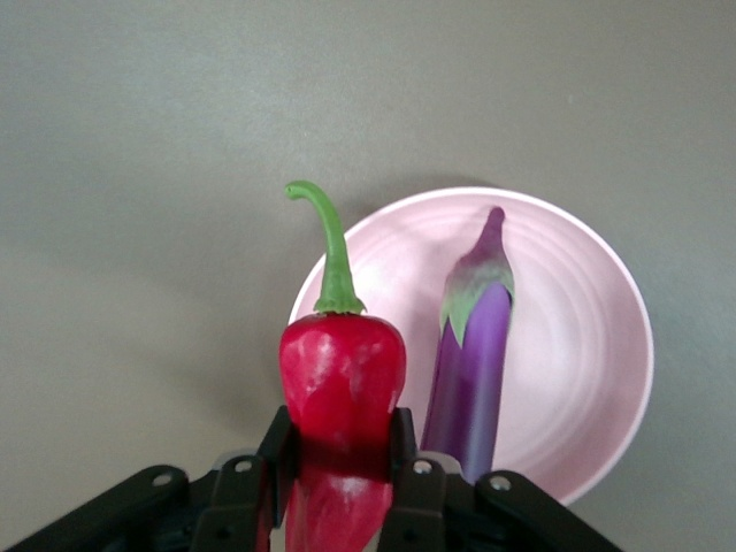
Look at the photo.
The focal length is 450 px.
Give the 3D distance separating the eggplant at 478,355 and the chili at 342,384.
9.9 cm

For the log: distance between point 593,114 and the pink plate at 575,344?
12.7 cm

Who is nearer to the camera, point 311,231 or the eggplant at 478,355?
The eggplant at 478,355

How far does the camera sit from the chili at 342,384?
14.0 cm

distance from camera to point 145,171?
25.8 cm

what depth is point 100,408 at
29.1 cm

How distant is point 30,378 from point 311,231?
21.2 cm

